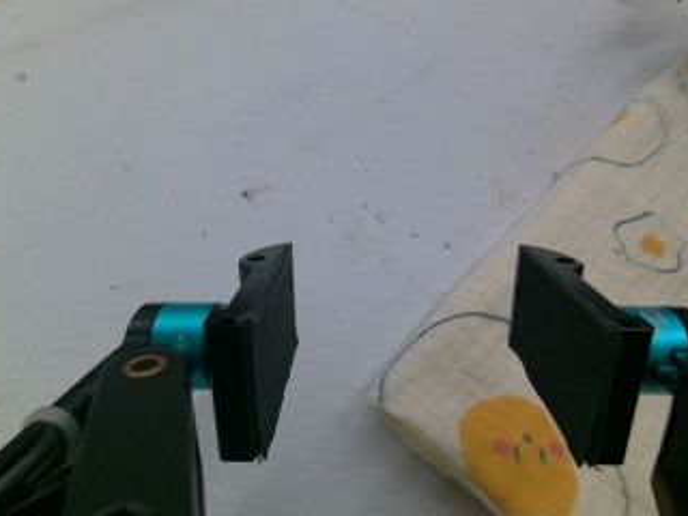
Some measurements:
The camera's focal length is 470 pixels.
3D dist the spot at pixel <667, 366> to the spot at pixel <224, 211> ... 16.5 centimetres
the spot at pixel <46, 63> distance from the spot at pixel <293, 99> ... 14.2 centimetres
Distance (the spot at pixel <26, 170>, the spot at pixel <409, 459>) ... 20.1 centimetres
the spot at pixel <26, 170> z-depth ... 20.8 centimetres
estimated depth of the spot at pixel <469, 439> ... 13.3 centimetres
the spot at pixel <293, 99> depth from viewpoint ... 25.1 centimetres
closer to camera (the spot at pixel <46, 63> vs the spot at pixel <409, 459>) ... the spot at pixel <409, 459>
